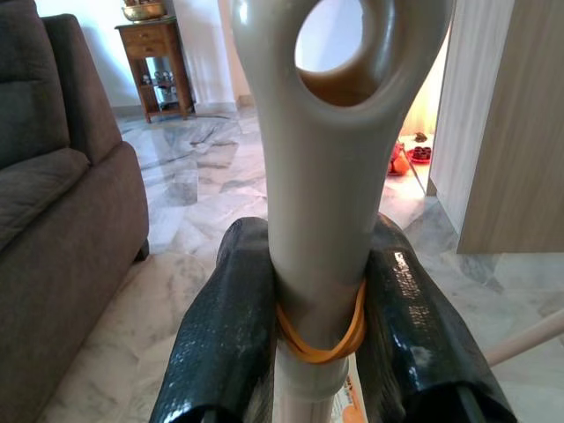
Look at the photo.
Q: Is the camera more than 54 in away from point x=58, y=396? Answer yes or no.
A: no
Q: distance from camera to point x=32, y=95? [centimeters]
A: 88.2
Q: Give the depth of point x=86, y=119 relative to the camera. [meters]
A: 1.007
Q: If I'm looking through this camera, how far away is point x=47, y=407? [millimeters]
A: 928
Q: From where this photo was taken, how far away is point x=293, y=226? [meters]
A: 0.064
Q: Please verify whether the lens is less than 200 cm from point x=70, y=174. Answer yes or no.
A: yes
